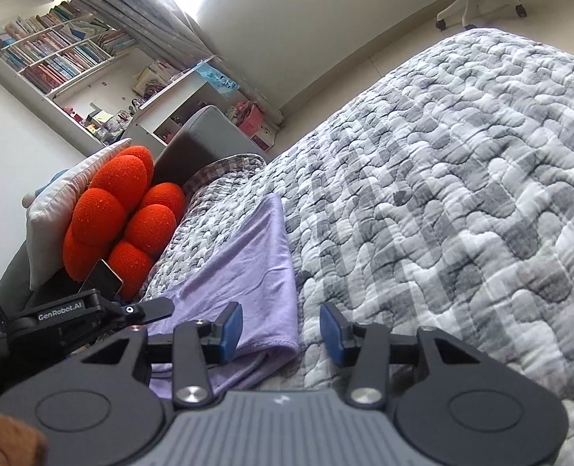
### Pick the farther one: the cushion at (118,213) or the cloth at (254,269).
cushion

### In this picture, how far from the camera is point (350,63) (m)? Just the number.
1.744

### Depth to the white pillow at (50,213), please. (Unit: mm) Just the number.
489

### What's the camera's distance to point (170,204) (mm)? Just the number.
634

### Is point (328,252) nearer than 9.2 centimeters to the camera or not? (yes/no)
No

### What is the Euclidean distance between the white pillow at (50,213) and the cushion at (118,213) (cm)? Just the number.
16.5

